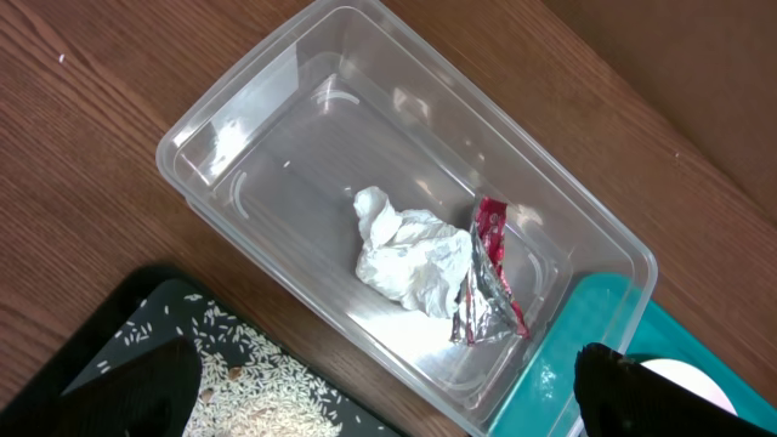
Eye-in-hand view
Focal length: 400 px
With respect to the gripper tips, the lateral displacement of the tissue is 0.022 m to the right.
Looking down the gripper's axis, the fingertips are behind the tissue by 0.203 m.
